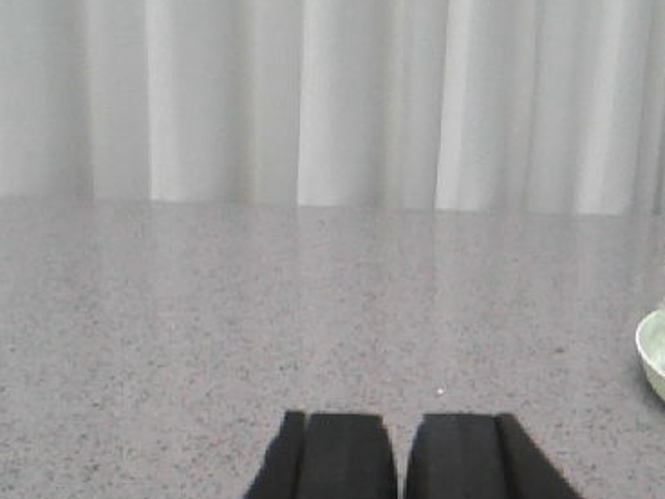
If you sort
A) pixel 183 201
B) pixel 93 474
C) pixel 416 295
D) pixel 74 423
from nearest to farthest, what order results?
pixel 93 474 → pixel 74 423 → pixel 416 295 → pixel 183 201

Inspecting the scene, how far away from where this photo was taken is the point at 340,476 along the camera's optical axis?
99 mm

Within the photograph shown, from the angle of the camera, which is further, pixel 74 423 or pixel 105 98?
pixel 105 98

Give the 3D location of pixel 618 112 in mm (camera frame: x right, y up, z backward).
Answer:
(252, 120, -766)

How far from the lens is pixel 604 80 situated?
75.8cm

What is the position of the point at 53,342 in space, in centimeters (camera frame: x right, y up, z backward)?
(-14.6, -4.9, -48.2)

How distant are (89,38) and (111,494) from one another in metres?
0.570

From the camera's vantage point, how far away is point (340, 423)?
0.110m

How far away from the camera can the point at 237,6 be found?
0.793 metres

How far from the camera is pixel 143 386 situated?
1.399ft

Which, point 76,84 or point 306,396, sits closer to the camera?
point 306,396

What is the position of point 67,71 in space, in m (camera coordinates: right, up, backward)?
(-0.234, 0.158, -0.820)

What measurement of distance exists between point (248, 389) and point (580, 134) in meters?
0.479

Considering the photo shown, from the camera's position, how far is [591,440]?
368 millimetres

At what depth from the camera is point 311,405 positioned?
40.3 cm

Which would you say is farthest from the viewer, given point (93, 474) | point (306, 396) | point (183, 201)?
point (183, 201)

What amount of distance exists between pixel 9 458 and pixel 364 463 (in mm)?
294

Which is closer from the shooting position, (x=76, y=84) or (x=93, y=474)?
(x=93, y=474)

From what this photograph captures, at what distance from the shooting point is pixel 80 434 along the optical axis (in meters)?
0.377

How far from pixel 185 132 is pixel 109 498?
1.711 feet

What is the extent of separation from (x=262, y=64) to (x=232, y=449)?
1.655 ft

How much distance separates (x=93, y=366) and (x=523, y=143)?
481 millimetres

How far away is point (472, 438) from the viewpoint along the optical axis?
108 mm
